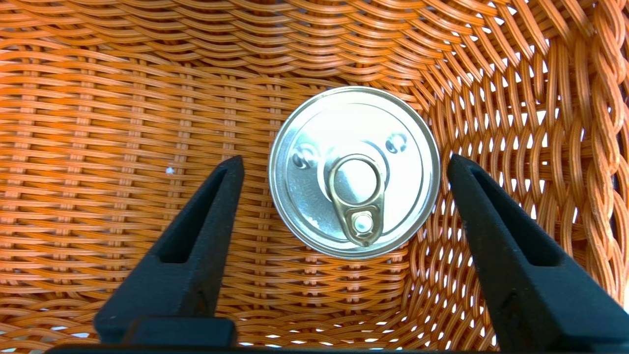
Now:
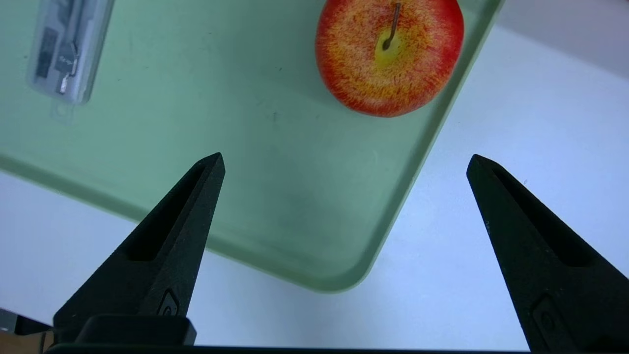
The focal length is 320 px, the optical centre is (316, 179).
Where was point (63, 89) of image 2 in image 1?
out of view
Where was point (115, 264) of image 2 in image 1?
on the gripper
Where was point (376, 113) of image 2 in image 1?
out of view
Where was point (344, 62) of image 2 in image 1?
out of view
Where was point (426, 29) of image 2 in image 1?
out of view
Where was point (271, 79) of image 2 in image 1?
out of view
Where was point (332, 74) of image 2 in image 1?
out of view
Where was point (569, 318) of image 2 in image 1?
on the gripper
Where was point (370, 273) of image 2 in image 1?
out of view
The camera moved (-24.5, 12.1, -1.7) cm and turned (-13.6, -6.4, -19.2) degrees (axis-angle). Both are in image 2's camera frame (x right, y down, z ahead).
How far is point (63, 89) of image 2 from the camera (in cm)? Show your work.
Match in image 1: out of view, so can't triangulate
Estimated depth ≈ 22.7 cm
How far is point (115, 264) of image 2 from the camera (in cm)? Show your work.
Match in image 1: it moves with the camera, so can't triangulate
Estimated depth ≈ 7.1 cm
